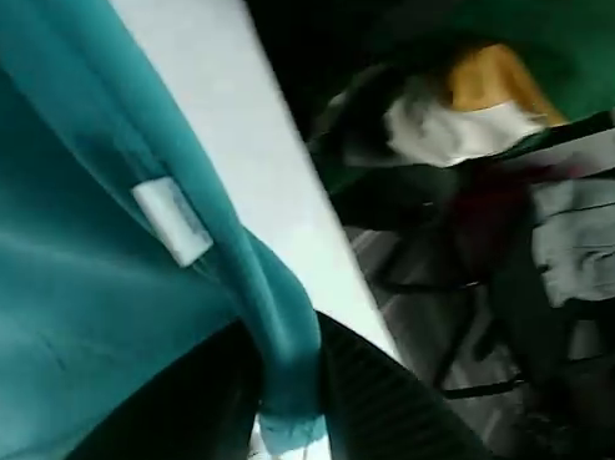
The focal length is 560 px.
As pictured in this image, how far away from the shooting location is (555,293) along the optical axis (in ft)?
4.795

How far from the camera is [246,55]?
49.3cm

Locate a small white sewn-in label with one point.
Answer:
[172,221]

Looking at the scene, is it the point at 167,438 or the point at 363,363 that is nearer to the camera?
the point at 167,438

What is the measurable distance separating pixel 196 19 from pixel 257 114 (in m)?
0.088

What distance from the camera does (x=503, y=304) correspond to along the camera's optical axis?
1.467m

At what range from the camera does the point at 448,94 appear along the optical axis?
1.863 ft

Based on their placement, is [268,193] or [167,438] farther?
[268,193]

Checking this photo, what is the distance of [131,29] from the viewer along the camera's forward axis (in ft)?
1.377

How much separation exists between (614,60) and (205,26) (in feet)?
1.132

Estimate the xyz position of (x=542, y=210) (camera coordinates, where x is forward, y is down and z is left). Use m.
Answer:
(1.423, -0.051, -0.598)

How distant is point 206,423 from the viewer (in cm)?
9.7

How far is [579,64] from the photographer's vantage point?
487 mm

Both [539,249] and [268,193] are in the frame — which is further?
[539,249]

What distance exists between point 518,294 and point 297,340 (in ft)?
4.746

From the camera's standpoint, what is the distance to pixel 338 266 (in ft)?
1.764

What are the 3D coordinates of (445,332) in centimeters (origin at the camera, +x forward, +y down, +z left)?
(194.4, 35.8, -48.5)

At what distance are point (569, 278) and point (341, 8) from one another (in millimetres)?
1138
